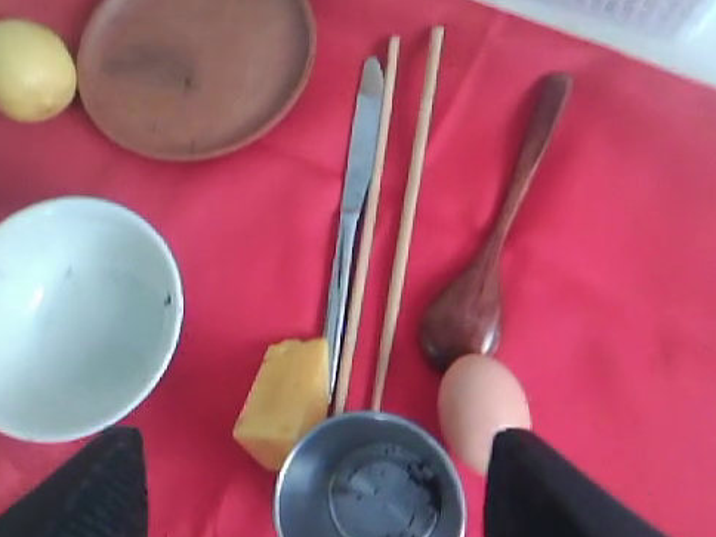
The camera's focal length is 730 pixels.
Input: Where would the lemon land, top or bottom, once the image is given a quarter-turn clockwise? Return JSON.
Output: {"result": "top"}
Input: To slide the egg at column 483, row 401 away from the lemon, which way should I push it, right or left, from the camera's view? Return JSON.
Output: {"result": "right"}
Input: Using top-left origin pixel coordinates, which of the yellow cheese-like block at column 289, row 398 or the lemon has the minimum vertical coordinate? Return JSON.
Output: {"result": "the lemon"}
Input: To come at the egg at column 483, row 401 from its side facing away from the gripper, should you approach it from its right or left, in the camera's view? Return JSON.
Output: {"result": "right"}
